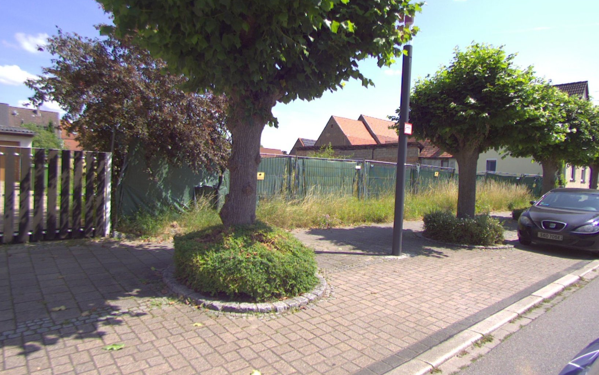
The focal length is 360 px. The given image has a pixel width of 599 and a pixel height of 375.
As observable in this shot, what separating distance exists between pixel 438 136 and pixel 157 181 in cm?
686

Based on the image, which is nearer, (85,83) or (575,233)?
(85,83)

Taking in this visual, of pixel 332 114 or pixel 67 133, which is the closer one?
pixel 67 133

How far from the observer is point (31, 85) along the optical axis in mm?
7398

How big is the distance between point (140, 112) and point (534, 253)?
8.67 metres

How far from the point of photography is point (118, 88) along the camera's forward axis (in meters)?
7.11

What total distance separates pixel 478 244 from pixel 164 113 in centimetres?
742

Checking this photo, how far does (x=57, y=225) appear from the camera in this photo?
760 centimetres

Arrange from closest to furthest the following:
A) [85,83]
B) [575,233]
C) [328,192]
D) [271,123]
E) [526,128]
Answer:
[271,123]
[85,83]
[575,233]
[526,128]
[328,192]

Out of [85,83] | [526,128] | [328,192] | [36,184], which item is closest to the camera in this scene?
[36,184]

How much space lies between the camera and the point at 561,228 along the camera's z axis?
8219mm

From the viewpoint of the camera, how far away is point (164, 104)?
7837 mm

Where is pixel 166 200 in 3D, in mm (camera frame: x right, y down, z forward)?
(-2997, 285, 8121)

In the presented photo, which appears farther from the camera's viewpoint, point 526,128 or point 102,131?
point 526,128

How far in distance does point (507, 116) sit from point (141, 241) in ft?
26.2

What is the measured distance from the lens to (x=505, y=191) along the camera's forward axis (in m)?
18.8

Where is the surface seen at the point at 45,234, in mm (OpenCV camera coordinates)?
(-4356, 778, 6092)

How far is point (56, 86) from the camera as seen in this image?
21.9ft

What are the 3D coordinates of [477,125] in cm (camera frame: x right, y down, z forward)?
(409, -138, 848)

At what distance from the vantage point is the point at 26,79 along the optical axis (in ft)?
25.0

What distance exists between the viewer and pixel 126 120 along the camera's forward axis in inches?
272

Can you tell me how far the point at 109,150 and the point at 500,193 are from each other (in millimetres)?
17814

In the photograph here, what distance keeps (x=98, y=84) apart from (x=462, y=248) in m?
8.09
